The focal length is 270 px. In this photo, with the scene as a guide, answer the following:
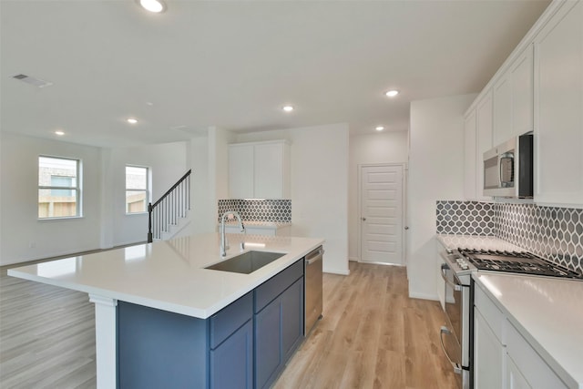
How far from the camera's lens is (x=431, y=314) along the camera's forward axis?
3146 millimetres

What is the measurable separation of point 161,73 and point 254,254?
6.94 ft

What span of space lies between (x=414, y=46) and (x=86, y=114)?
465cm

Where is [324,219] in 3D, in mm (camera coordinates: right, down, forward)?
(605, 448, 4859)

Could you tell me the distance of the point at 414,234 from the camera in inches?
143

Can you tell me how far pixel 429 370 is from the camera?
2.15m

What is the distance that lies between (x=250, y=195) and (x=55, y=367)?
11.0ft

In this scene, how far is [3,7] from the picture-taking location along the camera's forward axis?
5.91 feet

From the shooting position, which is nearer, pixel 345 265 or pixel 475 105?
pixel 475 105

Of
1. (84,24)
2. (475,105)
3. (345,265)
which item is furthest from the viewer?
(345,265)

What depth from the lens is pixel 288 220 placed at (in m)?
5.14

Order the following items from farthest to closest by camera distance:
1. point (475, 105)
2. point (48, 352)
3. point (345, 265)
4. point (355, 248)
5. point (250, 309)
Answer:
1. point (355, 248)
2. point (345, 265)
3. point (475, 105)
4. point (48, 352)
5. point (250, 309)

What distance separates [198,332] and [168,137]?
5.40m

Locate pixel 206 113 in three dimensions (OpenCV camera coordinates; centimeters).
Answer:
(-133, -127, 417)

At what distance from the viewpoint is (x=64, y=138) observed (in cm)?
589

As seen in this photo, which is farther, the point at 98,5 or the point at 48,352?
the point at 48,352

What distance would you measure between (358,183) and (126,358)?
4.91m

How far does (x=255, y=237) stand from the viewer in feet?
10.3

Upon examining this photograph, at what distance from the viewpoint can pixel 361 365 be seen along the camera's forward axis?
2.21 metres

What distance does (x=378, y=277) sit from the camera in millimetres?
4613

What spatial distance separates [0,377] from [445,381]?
134 inches

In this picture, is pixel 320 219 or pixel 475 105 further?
pixel 320 219

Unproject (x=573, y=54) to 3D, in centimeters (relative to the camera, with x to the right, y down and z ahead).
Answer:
(135, -67, 128)
